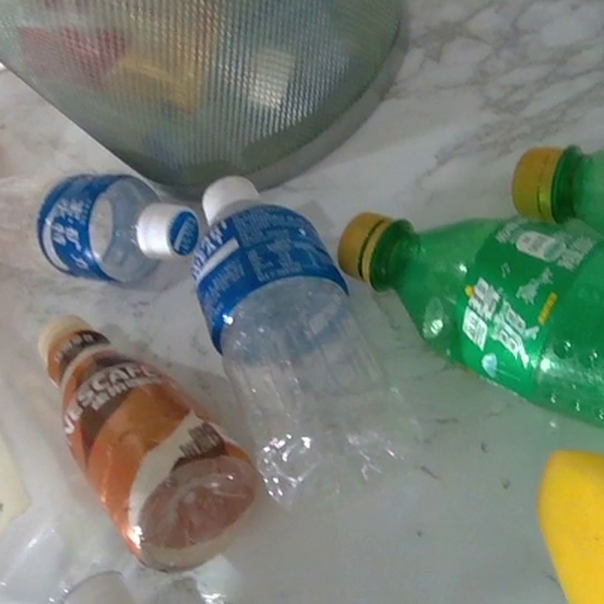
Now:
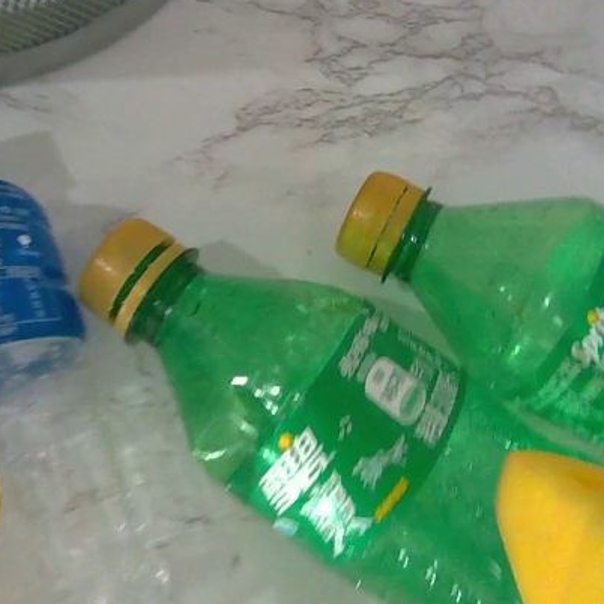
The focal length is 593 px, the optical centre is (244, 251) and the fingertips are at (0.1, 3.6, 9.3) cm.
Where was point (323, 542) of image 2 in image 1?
[514, 357]
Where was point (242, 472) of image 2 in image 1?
[453, 334]
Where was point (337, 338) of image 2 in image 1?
[494, 226]
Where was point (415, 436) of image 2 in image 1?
[557, 266]
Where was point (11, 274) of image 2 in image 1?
[296, 245]
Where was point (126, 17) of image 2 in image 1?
[352, 119]
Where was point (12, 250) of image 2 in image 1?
[296, 234]
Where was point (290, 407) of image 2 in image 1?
[468, 270]
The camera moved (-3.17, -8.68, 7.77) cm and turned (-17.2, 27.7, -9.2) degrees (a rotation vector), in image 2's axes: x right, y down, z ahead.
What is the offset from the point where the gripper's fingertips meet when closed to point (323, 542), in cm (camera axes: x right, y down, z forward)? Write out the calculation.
Match in image 1: (514, 357)
Lens distortion: small
Without the rotation = (514, 357) rotated by (17.2, -27.7, 9.2) degrees = (204, 189)
Parallax in y = 189 - 542 = -353 px
Pixels from centre = 189 - 251 = -62 px
Depth = (focal length * move down - pixels from centre * move ahead) / parallax = (593 * (-8.68) - (-62) * 7.77) / (-353) = (-5147.24 - (-481.74)) / (-353) = -4665.5 / (-353) = 13.2 cm
Right of the camera = (x - centre x) * depth / focal length = (323 - 244) * 13.2 / 593 = 1.8 cm
Down from the camera = (y - centre y) * depth / focal length = (542 - 251) * 13.2 / 593 = 6.5 cm
From the fingertips = (right, down, depth) - fingertips = (1.8, 6.5, 13.2) - (0.1, 3.6, 9.3) = (1.7, 2.9, 3.9) cm
Between the fingers? no
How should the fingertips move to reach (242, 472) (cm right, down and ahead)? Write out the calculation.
Match in image 1: (453, 334)
Lens distortion: small
Without the rotation = (453, 334) rotated by (17.2, -27.7, 9.2) degrees = (156, 160)
Parallax in y = 160 - 472 = -312 px
Pixels from centre = 160 - 251 = -91 px
Depth = (focal length * move down - pixels from centre * move ahead) / parallax = (593 * (-8.68) - (-91) * 7.77) / (-312) = (-5147.24 - (-707.07)) / (-312) = -4440.17 / (-312) = 14.2 cm
Right of the camera = (x - centre x) * depth / focal length = (242 - 244) * 14.2 / 593 = 0.0 cm
Down from the camera = (y - centre y) * depth / focal length = (472 - 251) * 14.2 / 593 = 5.3 cm
From the fingertips = (right, down, depth) - fingertips = (0.0, 5.3, 14.2) - (0.1, 3.6, 9.3) = (-0.1, 1.7, 4.9) cm
Between the fingers? no
